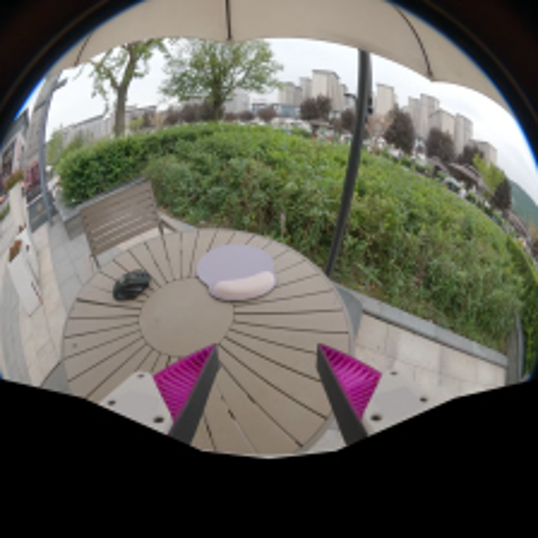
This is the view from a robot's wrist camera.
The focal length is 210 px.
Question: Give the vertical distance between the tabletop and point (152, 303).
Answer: 0.0 cm

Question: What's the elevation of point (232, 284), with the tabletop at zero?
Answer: 2.5 cm

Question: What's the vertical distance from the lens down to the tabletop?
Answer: 39.1 cm

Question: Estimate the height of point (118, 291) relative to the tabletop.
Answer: 2.4 cm

